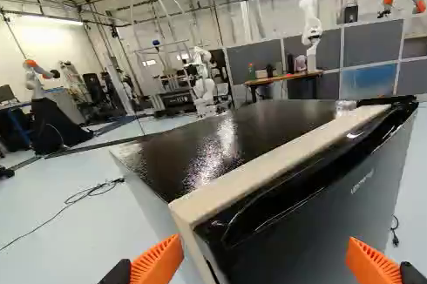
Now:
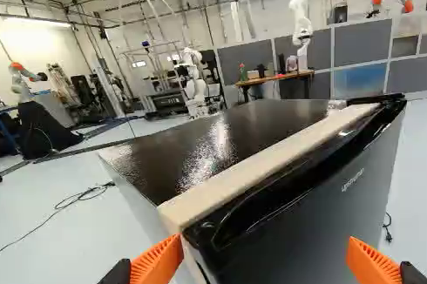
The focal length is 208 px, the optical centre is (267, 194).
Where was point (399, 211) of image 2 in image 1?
[407, 213]
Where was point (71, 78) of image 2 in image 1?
[82, 76]
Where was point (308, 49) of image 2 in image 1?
[318, 49]
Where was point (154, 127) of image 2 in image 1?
[163, 125]
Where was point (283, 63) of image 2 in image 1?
[292, 62]
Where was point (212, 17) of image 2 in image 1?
[222, 17]
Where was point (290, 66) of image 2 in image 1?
[299, 66]
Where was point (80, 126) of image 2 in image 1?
[91, 123]
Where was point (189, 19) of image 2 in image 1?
[199, 18]
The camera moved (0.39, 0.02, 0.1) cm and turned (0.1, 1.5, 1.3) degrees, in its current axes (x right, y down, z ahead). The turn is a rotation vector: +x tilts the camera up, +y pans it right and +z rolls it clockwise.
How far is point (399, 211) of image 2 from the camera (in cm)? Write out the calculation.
In image 1: (407, 213)
Lens distortion: small
Without the rotation = (407, 213) rotated by (-0.1, -1.5, -1.3) degrees = (400, 210)
Parallax in x = 400 − 399 = 1 px, too small to triangulate
Estimated depth ≈ 131.8 cm
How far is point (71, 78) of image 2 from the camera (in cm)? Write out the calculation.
In image 1: (82, 76)
Lens distortion: too large to triangulate
Estimated depth ≈ 546.0 cm
